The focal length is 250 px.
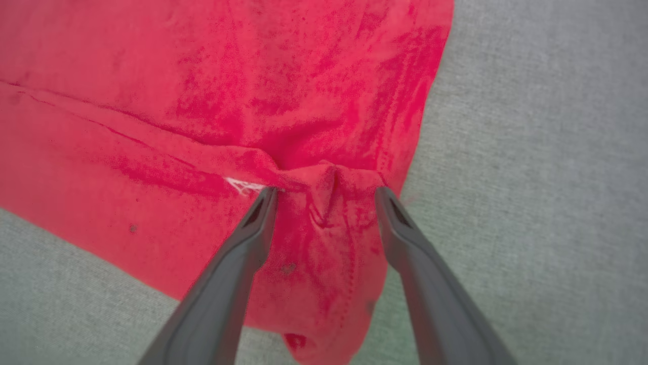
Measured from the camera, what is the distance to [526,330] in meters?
0.108

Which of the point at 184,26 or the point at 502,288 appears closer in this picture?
the point at 502,288

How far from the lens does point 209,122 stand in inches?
4.90

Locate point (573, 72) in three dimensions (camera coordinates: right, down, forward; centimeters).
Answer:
(13.5, -5.8, 12.7)

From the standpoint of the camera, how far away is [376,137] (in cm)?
11.9

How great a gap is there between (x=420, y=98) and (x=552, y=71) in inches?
3.03

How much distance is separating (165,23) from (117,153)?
0.077 m

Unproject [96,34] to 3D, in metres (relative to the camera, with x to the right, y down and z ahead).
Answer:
(-0.132, -0.086, 0.139)

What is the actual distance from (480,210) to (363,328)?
76 millimetres

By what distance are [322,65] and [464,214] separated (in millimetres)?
101

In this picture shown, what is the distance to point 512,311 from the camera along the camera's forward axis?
10.9 cm

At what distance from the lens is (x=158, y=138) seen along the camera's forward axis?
0.394 feet

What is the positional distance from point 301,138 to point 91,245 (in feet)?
0.390

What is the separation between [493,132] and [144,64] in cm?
18.6

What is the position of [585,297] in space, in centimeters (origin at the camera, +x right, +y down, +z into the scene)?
(12.3, 5.4, 10.8)

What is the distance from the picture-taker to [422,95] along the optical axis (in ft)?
0.398

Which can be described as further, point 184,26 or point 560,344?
point 184,26

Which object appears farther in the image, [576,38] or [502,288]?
[576,38]

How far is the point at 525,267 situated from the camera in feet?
0.363

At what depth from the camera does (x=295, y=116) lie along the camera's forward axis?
0.391ft

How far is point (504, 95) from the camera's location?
12.4 centimetres
